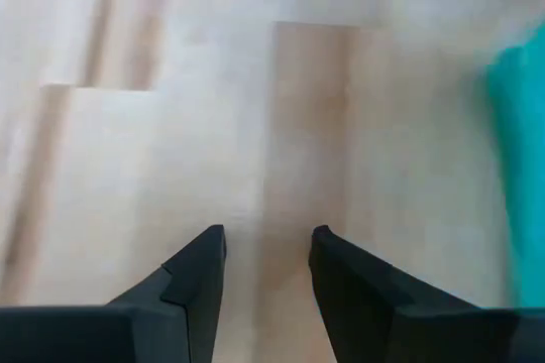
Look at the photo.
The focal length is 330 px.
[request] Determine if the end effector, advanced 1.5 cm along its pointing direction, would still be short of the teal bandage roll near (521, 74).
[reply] Yes.
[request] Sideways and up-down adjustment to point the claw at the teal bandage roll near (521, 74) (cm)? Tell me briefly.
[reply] 9 cm to the right and 5 cm up, roughly.
